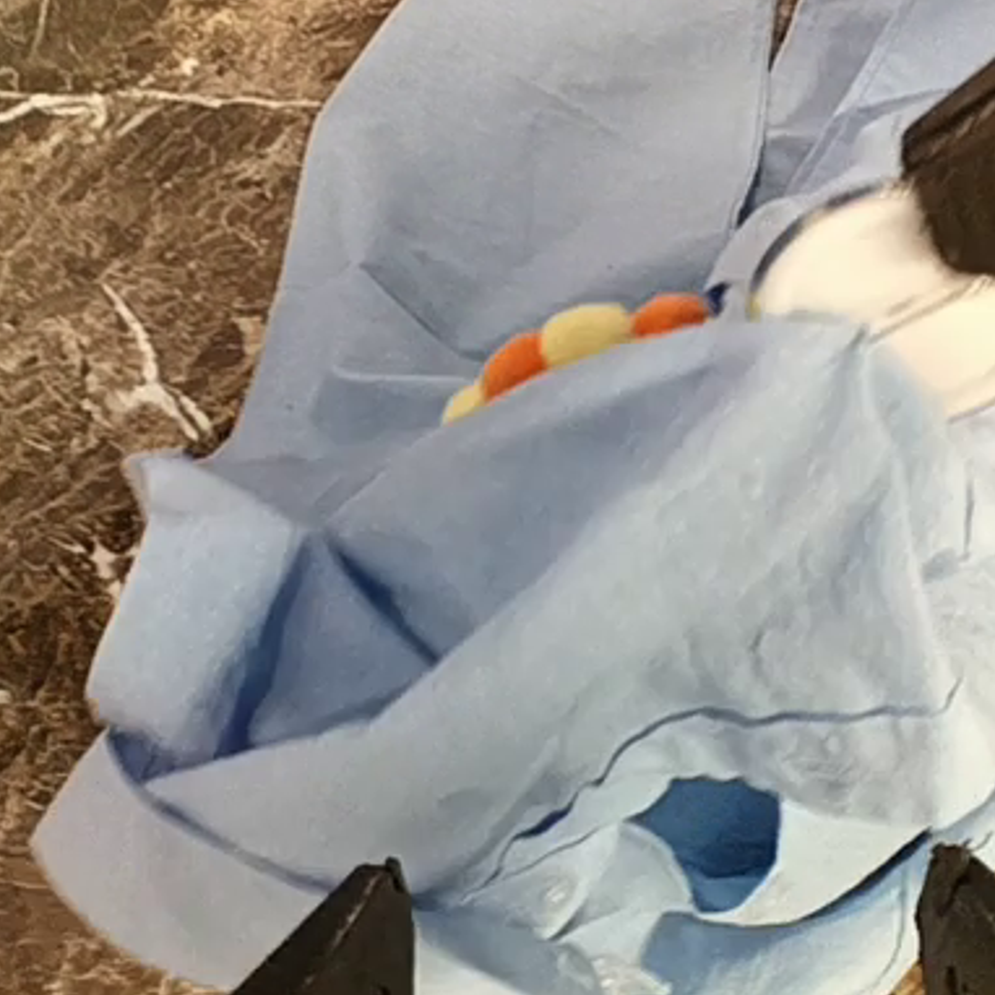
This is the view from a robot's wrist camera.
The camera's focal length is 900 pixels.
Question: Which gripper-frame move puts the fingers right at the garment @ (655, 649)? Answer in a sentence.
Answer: To bring the fingertips to the garment @ (655, 649), the gripper must move 0.001 meters to the right, 0.013 meters up and 0.034 meters forward.

